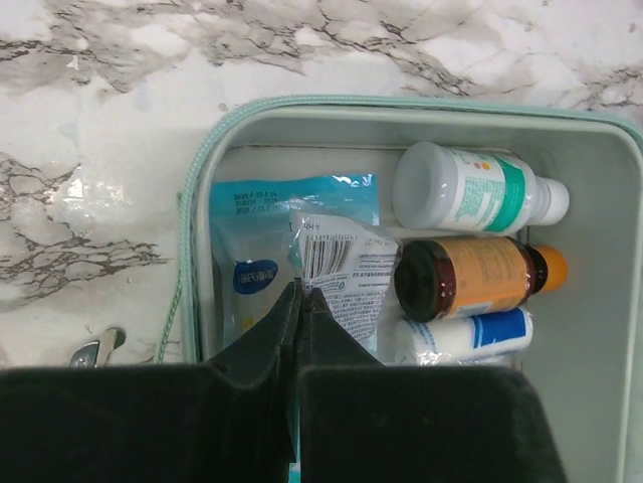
Prompt: Which sits nearest the claw tips: the medicine kit or the orange label?
Response: the orange label

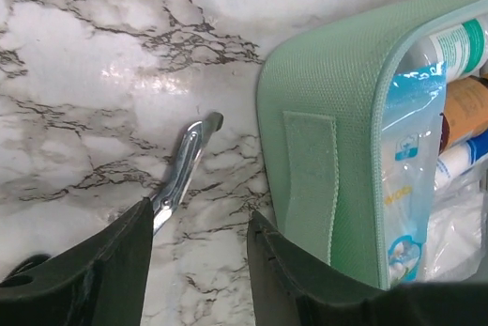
Prompt: Which sits nearest the claw tips: the packet @ <412, 118> or the orange label @ <470, 107>?
Response: the packet

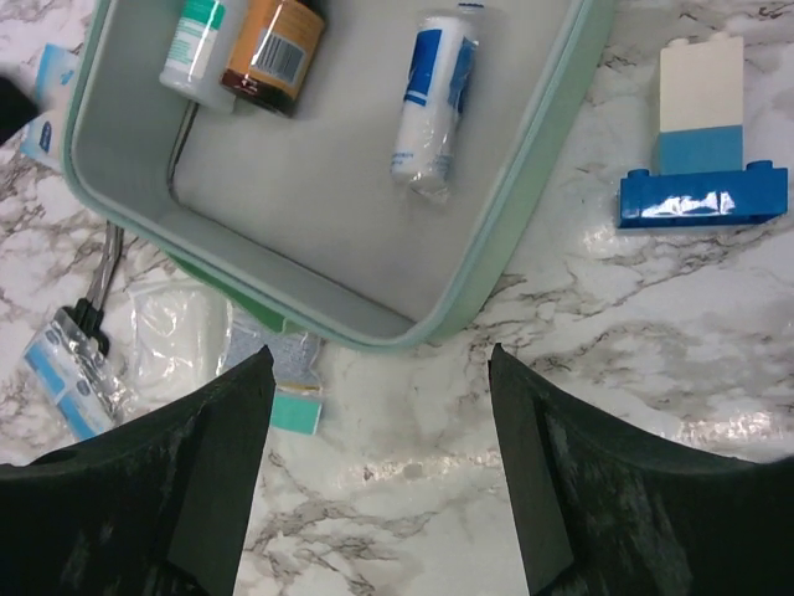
Prompt: Which sits nearest the claw tips: the blue-and-white toy block @ <751, 195> or the white bottle @ <211, 24>?
Response: the blue-and-white toy block

